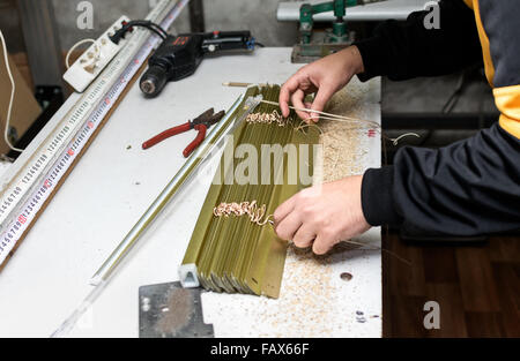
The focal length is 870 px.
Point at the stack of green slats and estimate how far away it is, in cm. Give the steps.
Pixel: (238, 235)
Edge pixels: (224, 291), (277, 85)
Apparent size = sqrt((277 - 224)^2 + (291 - 85)^2) = 213 px
Physical size: about 29.6 cm
Depth = focal length * physical size / apparent size = 870 * 29.6 / 213 = 120.9 cm
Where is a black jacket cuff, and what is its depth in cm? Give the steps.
Pixel: (379, 197)
Edge pixels: (376, 168), (383, 224)
Apparent size = sqrt((383 - 376)^2 + (224 - 168)^2) = 56 px
Physical size: about 7.5 cm
Depth = focal length * physical size / apparent size = 870 * 7.5 / 56 = 116.5 cm
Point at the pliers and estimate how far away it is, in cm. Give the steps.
Pixel: (186, 127)
Edge pixels: (142, 148), (224, 114)
Apparent size = sqrt((224 - 142)^2 + (148 - 114)^2) = 89 px
Physical size: about 15.5 cm
Depth = focal length * physical size / apparent size = 870 * 15.5 / 89 = 151.5 cm
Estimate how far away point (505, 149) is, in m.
1.097
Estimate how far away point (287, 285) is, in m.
1.178
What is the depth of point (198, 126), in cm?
150.8
